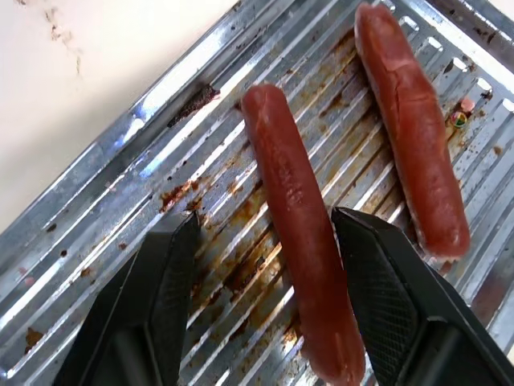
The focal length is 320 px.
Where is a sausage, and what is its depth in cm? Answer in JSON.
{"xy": [297, 234], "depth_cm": 9.8}
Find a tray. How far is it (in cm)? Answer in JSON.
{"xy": [96, 202], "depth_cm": 10.4}
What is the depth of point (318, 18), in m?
0.126
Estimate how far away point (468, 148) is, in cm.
12.3
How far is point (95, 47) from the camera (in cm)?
11.5
